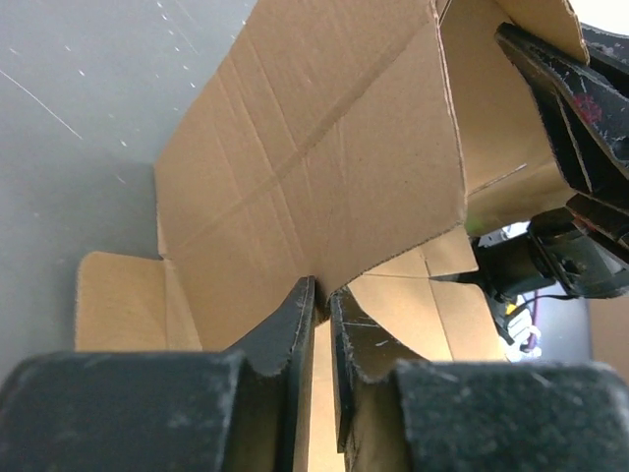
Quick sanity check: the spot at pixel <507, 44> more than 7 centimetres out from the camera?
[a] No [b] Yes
b
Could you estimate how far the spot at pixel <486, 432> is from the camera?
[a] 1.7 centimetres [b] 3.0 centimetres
b
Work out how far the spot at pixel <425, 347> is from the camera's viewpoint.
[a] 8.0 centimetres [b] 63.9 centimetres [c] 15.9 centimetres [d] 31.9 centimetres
d
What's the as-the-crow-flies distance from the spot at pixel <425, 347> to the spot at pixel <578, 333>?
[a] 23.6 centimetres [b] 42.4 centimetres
b
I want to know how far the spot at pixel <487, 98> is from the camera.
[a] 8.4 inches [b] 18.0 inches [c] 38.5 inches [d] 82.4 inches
a
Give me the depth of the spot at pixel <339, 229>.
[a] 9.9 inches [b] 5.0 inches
b
